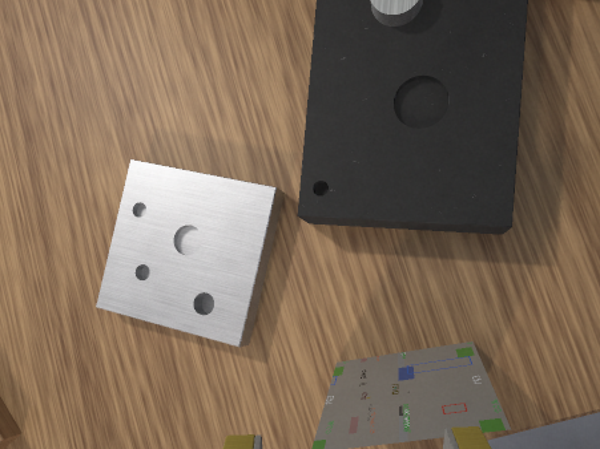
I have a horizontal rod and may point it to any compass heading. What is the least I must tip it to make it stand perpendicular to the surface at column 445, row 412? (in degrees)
16
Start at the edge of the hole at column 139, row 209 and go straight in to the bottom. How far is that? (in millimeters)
4
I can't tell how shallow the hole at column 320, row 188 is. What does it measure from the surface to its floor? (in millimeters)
5
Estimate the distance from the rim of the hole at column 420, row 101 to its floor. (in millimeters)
4
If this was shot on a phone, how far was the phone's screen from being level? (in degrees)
17
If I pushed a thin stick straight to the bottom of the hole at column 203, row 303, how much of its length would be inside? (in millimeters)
10
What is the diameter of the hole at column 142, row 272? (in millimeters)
9
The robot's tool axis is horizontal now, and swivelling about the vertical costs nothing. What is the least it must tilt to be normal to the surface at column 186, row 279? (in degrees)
90
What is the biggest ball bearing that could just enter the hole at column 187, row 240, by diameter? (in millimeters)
16
